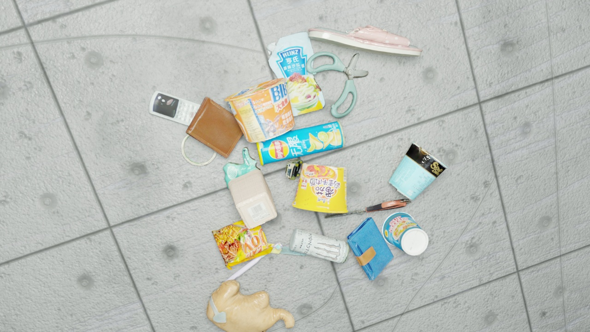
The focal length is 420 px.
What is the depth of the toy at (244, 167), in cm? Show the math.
Edge pixels: (224, 178), (256, 161)
Actual size ≈ 9.0 cm
Apparent size = √((256 - 224)² + (178 - 161)²) = 36 px
Distance = focal length × actual size / apparent size = 420 × 9.0 / 36 = 105.0 cm
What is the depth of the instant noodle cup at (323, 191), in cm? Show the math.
Edge pixels: (292, 203), (346, 202)
Actual size ≈ 13.2 cm
Apparent size = √((346 - 292)² + (203 - 202)²) = 54 px
Distance = focal length × actual size / apparent size = 420 × 13.2 / 54 = 102.7 cm
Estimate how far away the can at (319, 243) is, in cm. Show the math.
Edge pixels: (290, 238), (348, 254)
Actual size ≈ 15.4 cm
Apparent size = √((348 - 290)² + (254 - 238)²) = 60 px
Distance = focal length × actual size / apparent size = 420 × 15.4 / 60 = 107.8 cm
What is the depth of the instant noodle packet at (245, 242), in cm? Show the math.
Edge pixels: (219, 251), (264, 233)
Actual size ≈ 12.1 cm
Apparent size = √((264 - 219)² + (251 - 233)²) = 48 px
Distance = focal length × actual size / apparent size = 420 × 12.1 / 48 = 105.9 cm
